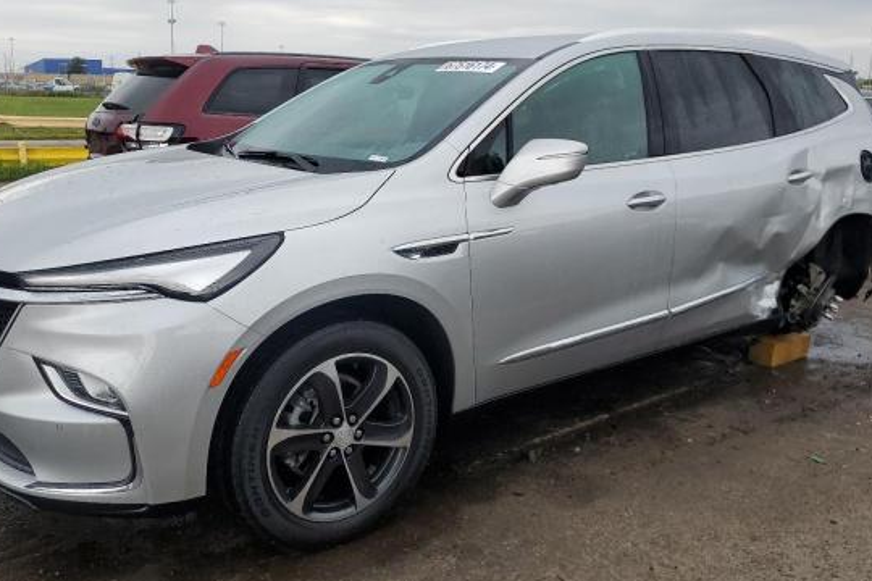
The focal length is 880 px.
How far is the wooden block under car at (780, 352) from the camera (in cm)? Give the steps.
Endpoints: (749, 354), (810, 348)
True size: about 34.9 cm
Apparent size = sqrt((810 - 749)^2 + (354 - 348)^2) = 61 px
Distance = focal length * true size / apparent size = 880 * 34.9 / 61 = 503.5 cm
